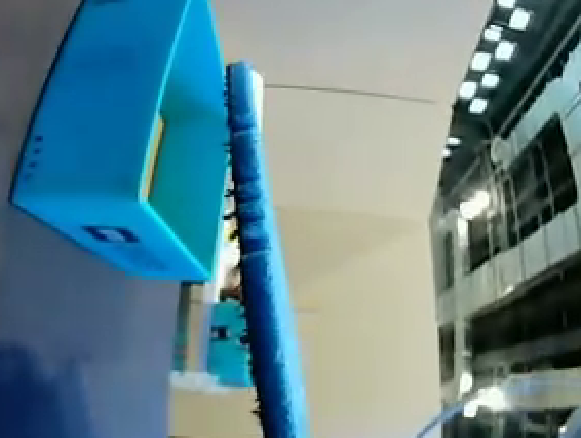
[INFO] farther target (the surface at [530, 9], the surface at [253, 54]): The surface at [530, 9]
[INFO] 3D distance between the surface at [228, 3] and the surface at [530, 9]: 4.70 m
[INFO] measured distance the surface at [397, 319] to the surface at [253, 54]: 1.72 m
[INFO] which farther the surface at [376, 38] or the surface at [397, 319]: The surface at [397, 319]
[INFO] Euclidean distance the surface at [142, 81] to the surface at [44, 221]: 0.18 m
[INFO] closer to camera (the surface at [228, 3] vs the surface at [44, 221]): The surface at [44, 221]
